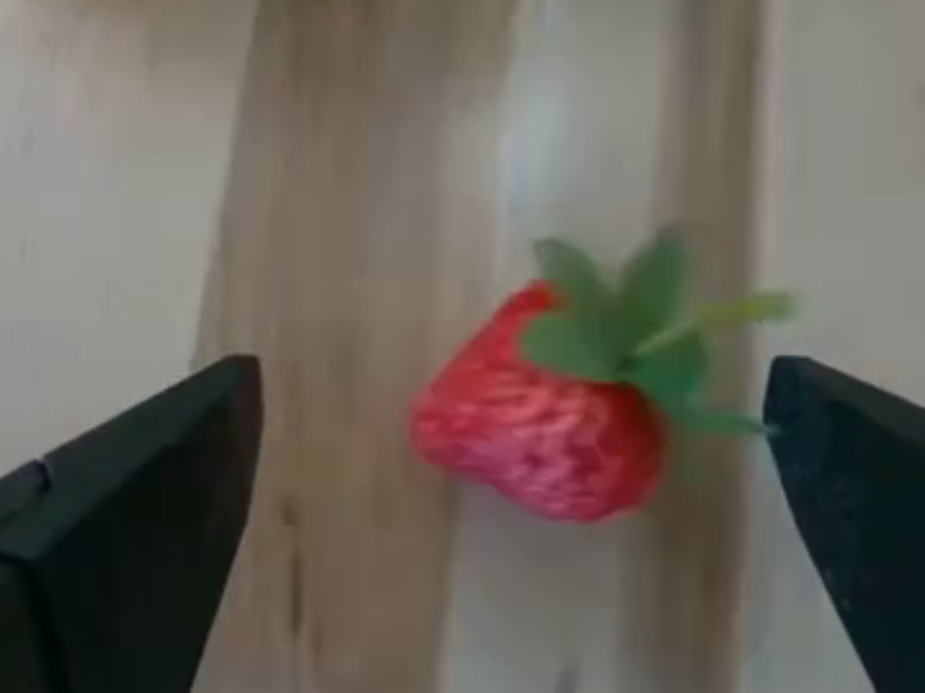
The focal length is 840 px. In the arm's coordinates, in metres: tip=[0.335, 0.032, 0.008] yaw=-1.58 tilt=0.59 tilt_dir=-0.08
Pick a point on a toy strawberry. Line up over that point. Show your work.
Toy strawberry: pixel (568, 403)
Spot straight below the gripper: (534, 401)
Offset right in the picture ~ 0.004 m
Offset up in the picture ~ 0.000 m
Picture right, in the arm's axes = (cos(yaw), sin(yaw)) = (cos(-1.58), sin(-1.58)) = (-0.009, -1.000)
Picture up, in the arm's axes = (-sin(yaw), cos(yaw)) = (1.000, -0.009)
Move = offset right * picture right + offset up * picture up = 0.004 * (-0.009, -1.000) + 0.000 * (1.000, -0.009) = (0.000, -0.004) m
Target = tip + move = (0.335, 0.032) + (0.000, -0.004) = (0.335, 0.028) m
Distance to move = sqrt(0.000**2 + (-0.004)**2) = 0.004 m
Lined up already (within 0.02 m)? 0.004 < 0.02, so yes
